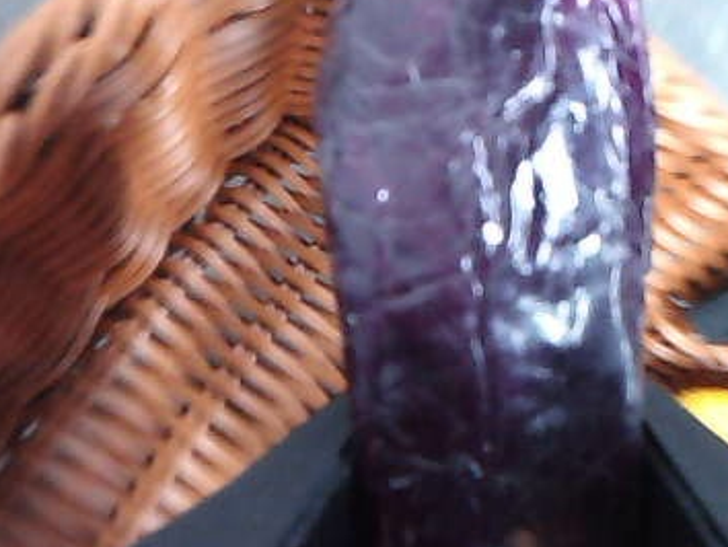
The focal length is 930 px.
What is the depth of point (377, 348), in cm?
8.2
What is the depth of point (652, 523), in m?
0.088
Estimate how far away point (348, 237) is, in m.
0.082
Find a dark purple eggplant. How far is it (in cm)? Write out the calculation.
Location: (484, 93)
Endpoints: (336, 277), (642, 277)
Apparent size = 642 - 336 = 306 px
Physical size ~ 2.8 cm
Depth = focal length * physical size / apparent size = 930 * 2.8 / 306 = 8.5 cm
